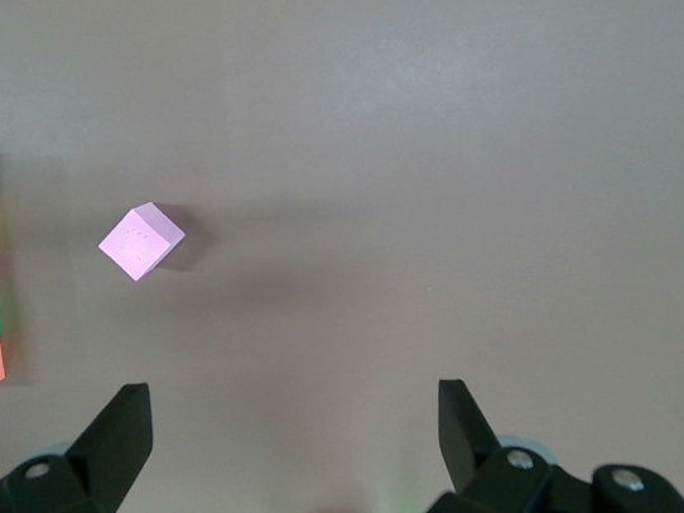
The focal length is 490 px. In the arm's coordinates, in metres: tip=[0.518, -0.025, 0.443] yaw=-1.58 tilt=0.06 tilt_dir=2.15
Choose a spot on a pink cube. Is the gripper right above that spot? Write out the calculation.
Pink cube: at (145, 235)
Spot straight below the gripper: (332, 206)
Offset right in the picture ≈ -0.212 m
Offset up in the picture ≈ -0.024 m
Picture right, in the arm's axes = (cos(yaw), sin(yaw)) = (cos(-1.58), sin(-1.58)) = (-0.009, -1.000)
Picture up, in the arm's axes = (-sin(yaw), cos(yaw)) = (1.000, -0.009)
Move = offset right × picture right + offset up × picture up = -0.212 × (-0.009, -1.000) + (-0.024) × (1.000, -0.009) = (-0.022, 0.212) m
New position = tip + move = (0.518, -0.025) + (-0.022, 0.212) = (0.496, 0.187) m
Length of the move = √((-0.022)² + 0.212²) = 0.213 m
Lined up (within 0.02 m)? 0.213 ≥ 0.02, so no
